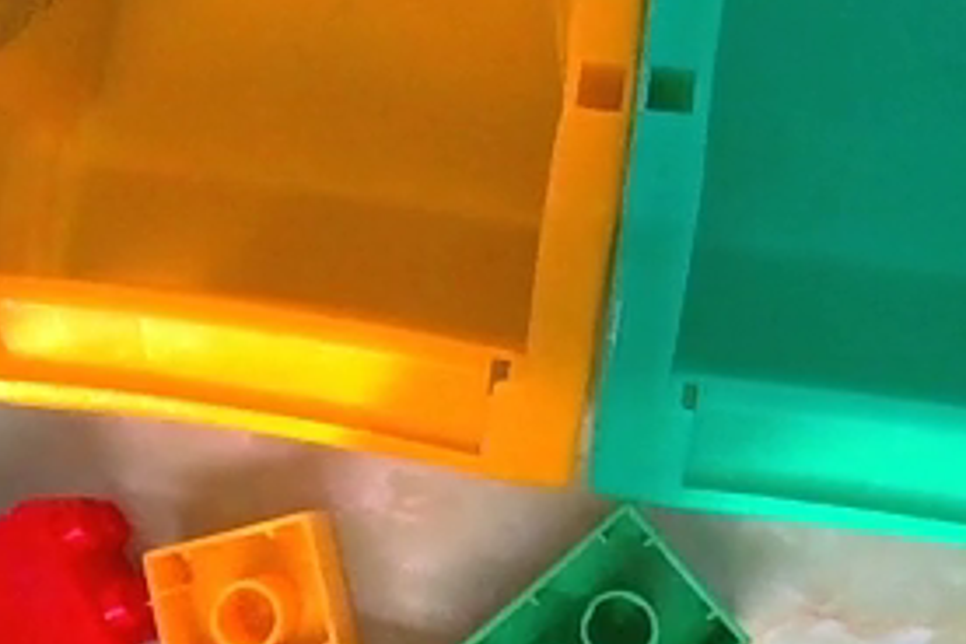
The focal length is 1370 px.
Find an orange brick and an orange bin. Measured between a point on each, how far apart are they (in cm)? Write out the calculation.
Orange brick: at (253, 600), depth: about 24.9 cm
Orange bin: at (229, 92), depth: about 28.0 cm
Gap in the image plane: about 9.7 cm
Depth gap = 28.0 - 24.9 = 3.1 cm
Distance = sqrt(gap in the image plane^2 + depth gap^2) = sqrt(9.7^2 + 3.1^2) = 10.2 cm
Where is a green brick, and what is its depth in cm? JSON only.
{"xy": [617, 635], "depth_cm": 23.9}
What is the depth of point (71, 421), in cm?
27.7
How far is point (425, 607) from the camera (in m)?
0.262
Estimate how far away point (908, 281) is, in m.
0.259
